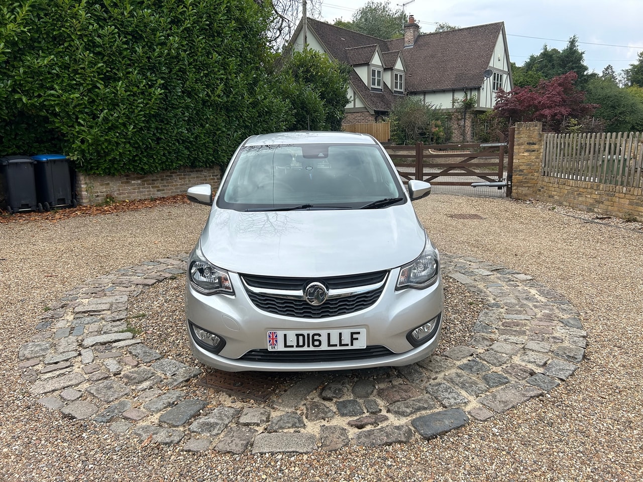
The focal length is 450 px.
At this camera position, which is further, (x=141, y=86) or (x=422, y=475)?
(x=141, y=86)

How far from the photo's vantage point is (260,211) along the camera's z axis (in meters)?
3.50

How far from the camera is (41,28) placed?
27.7 feet

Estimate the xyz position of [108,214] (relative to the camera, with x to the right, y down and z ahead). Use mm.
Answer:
(-4542, -563, 9617)

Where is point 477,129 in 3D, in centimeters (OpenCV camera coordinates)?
(1058, -755, 3055)

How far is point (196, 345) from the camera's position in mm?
2961

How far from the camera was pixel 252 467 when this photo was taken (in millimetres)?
2344

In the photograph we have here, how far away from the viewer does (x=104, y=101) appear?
928 cm

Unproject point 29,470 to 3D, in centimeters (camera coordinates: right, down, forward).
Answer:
(-152, 120, 236)

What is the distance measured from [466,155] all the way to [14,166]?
1122 cm

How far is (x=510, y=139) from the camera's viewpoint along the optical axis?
1152 cm

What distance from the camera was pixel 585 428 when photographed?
8.66 feet

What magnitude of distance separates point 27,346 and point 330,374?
2.57 m

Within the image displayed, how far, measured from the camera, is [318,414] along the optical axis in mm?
2771

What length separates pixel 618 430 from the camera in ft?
8.58

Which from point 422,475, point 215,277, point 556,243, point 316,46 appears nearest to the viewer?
point 422,475

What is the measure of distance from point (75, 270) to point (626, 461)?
237 inches

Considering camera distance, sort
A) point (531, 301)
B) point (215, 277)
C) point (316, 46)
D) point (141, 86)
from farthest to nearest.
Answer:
point (316, 46), point (141, 86), point (531, 301), point (215, 277)

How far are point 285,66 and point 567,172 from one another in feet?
31.2

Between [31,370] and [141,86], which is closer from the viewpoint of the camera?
[31,370]

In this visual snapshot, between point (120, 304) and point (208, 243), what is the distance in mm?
2045

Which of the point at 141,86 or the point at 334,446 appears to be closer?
the point at 334,446

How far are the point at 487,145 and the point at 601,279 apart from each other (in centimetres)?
765
